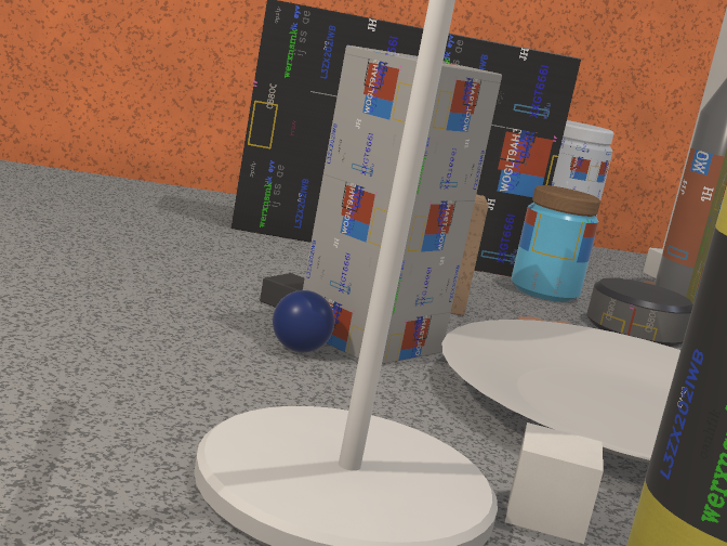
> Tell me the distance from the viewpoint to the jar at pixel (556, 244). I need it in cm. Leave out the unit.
89.2
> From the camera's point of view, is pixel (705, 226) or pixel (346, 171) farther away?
pixel (705, 226)
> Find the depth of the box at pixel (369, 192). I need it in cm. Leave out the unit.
63.8
